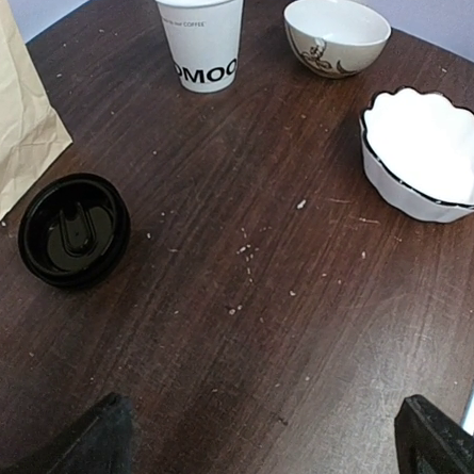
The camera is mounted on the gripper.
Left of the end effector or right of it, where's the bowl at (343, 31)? right
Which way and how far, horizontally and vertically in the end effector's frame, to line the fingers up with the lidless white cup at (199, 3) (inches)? left 2.2 inches; up 6.2 inches
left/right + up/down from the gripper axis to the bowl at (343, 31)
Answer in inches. right 3.6 inches; up 6.0 inches
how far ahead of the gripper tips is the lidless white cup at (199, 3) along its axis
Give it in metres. 0.249 metres
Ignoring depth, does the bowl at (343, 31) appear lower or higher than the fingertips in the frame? higher
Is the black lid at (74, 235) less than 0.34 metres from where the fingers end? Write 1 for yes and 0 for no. 1
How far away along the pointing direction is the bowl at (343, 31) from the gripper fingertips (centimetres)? 38.0 centimetres
